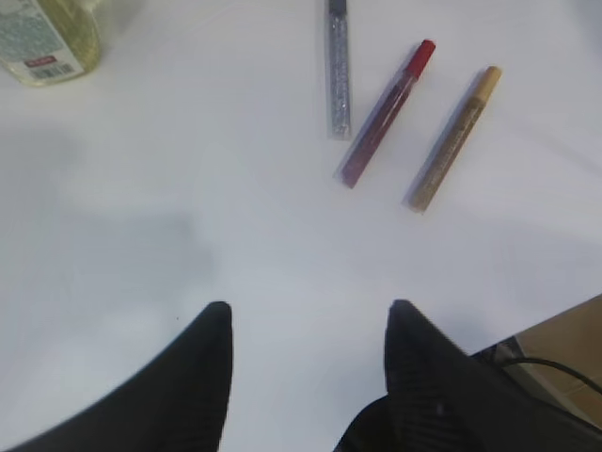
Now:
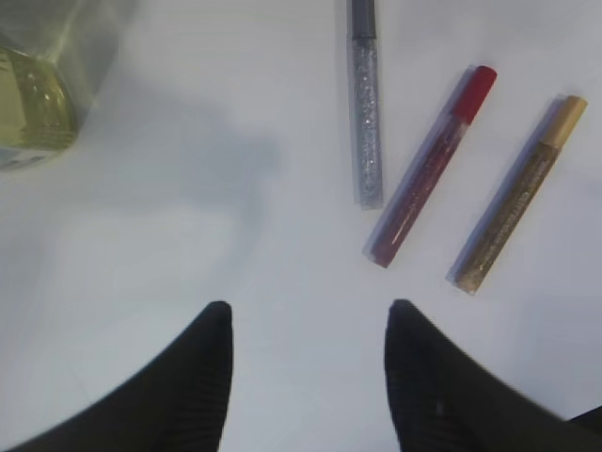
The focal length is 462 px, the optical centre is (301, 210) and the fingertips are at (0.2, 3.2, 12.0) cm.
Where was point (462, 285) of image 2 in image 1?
[414, 208]
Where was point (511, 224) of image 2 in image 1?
[452, 154]
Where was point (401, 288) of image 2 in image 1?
[364, 207]
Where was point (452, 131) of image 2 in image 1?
[405, 84]
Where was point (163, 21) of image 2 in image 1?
out of view
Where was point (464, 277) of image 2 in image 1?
[416, 197]
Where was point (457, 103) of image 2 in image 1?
[408, 64]
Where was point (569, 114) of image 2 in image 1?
[490, 78]
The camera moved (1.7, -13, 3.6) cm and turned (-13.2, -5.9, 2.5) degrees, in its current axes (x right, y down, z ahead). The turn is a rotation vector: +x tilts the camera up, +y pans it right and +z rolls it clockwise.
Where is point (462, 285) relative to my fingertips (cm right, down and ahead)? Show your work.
Same point in image 1: (414, 208)
Lens distortion: small
With the camera's turn undone = (414, 208) rotated by (13.2, 5.9, -2.5) degrees = (468, 91)
Parallax in y = 91 - 285 = -194 px
Pixels from centre = 91 - 210 = -119 px
Depth = (focal length · move down - pixels from centre · move ahead) / parallax = (462 · (-13) - (-119) · 3.6) / (-194) = (-6006 - (-428.4)) / (-194) = -5577.6 / (-194) = 28.8 cm
Right of the camera ≈ 9.9 cm
Down from the camera ≈ 4.6 cm
From the fingertips = (right, down, depth) - fingertips = (9.9, 4.6, 28.8) - (0.2, 3.2, 12.0) = (9.7, 1.4, 16.8) cm
Is that point where the fingertips would close? no
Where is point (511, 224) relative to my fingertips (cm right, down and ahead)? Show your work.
Same point in image 1: (452, 154)
Lens distortion: small
With the camera's turn undone = (452, 154) rotated by (13.2, 5.9, -2.5) degrees = (513, 27)
Parallax in y = 27 - 224 = -197 px
Pixels from centre = 27 - 210 = -183 px
Depth = (focal length · move down - pixels from centre · move ahead) / parallax = (462 · (-13) - (-183) · 3.6) / (-197) = (-6006 - (-658.8)) / (-197) = -5347.2 / (-197) = 27.1 cm
Right of the camera ≈ 12.2 cm
Down from the camera ≈ 0.8 cm
From the fingertips = (right, down, depth) - fingertips = (12.2, 0.8, 27.1) - (0.2, 3.2, 12.0) = (12.0, -2.4, 15.1) cm
Is that point where the fingertips would close? no
